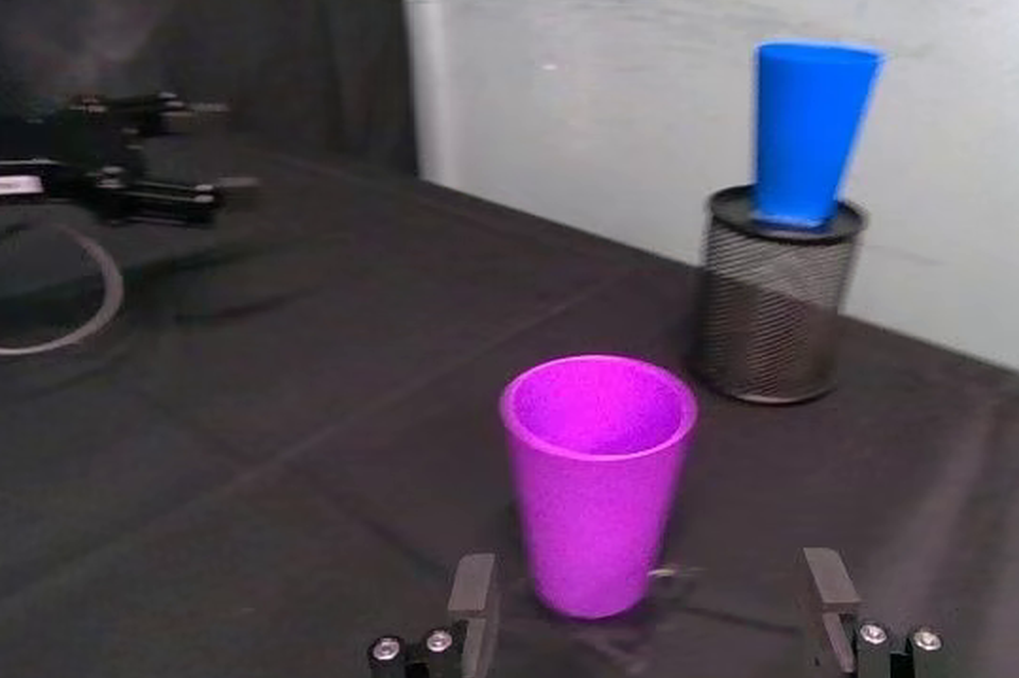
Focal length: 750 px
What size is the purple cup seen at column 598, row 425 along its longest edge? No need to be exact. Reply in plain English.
9 cm end to end.

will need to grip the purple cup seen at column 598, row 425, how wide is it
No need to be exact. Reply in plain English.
Around 6 cm across.

